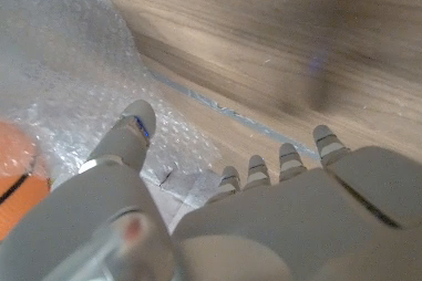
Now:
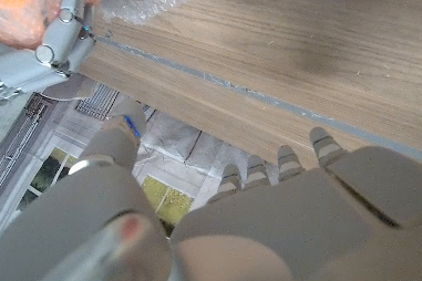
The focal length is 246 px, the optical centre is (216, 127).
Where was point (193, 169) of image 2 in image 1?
[169, 195]
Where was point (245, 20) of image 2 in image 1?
[240, 32]
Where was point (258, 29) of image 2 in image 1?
[254, 44]
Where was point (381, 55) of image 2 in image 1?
[396, 89]
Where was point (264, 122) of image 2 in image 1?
[250, 151]
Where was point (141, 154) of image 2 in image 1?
hidden
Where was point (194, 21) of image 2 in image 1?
[182, 28]
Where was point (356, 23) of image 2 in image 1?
[371, 47]
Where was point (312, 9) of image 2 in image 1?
[321, 24]
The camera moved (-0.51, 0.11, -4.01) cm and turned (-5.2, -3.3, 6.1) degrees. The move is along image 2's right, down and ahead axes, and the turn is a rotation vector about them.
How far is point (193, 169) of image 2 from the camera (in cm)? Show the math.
Match in image 1: (169, 195)
Lens distortion: small, but non-square pixels can throw off triangulation
Estimated depth: about 59.6 cm
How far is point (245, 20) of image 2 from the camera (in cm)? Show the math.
Match in image 1: (240, 32)
Lens distortion: small, but non-square pixels can throw off triangulation
Estimated depth: about 23.4 cm
